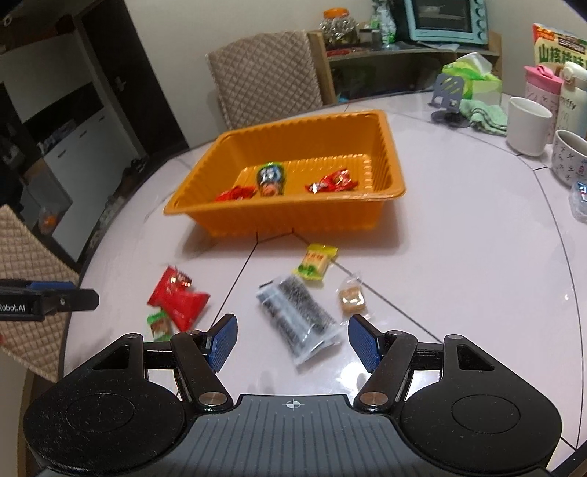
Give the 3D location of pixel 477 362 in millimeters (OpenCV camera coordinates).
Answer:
(58, 34, 67)

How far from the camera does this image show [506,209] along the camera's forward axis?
0.269m

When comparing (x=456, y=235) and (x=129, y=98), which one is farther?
(x=129, y=98)

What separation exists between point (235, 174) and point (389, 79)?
49.38 inches

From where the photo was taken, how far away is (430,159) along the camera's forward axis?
1.198ft

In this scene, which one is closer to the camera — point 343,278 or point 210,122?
point 343,278

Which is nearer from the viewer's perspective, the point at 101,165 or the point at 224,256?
the point at 224,256

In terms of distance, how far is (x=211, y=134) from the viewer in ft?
4.542

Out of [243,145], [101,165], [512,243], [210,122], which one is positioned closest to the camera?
[512,243]

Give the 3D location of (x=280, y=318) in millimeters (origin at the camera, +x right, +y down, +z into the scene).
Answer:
(-11, 55, 231)

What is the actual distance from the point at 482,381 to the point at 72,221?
98.17 inches

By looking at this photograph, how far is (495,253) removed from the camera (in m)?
0.238

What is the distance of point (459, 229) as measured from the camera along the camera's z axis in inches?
10.69

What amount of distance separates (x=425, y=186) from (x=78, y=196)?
2.527 meters

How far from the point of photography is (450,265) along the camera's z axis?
0.246m

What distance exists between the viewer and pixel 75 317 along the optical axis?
0.334 metres

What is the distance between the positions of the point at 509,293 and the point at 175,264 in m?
0.399

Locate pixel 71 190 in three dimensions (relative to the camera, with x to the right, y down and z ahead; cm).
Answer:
(-186.8, -53.3, 170.2)

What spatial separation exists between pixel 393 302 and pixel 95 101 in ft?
10.741

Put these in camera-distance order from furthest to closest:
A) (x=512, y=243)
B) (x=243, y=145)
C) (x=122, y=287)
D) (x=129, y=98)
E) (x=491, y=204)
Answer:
(x=129, y=98) > (x=243, y=145) > (x=122, y=287) > (x=491, y=204) > (x=512, y=243)

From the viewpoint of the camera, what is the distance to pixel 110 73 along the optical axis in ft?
6.610

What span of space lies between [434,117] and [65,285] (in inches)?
25.57

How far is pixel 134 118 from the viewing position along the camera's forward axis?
2481 mm
